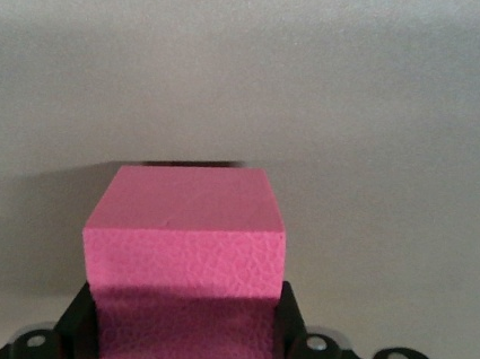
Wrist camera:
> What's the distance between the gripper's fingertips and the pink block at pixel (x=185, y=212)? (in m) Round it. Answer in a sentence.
Right now, the pink block at pixel (x=185, y=212) is 0.05 m from the gripper tips.
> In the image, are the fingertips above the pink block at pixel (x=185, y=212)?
No.
